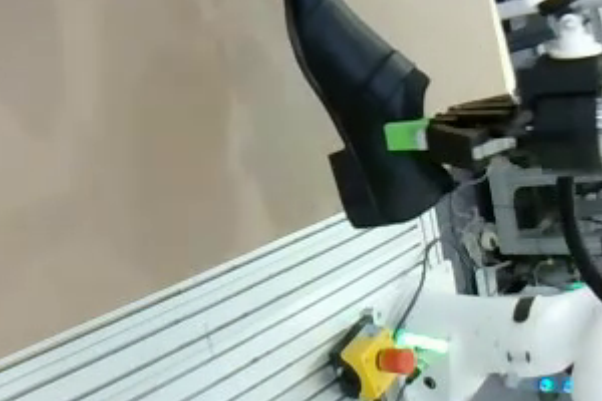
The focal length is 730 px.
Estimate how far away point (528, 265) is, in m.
2.813
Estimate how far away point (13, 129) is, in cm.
52.9
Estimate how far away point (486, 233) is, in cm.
275.7
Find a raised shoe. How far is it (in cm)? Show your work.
Pixel: (352, 71)
Edges: (311, 88), (407, 58)
Size in pixels = √((407 − 311)² + (88 − 58)²) = 101 px
True size ≈ 8.8 cm
Depth = focal length × true size / size in pixels = 730 × 8.8 / 101 = 63.6 cm
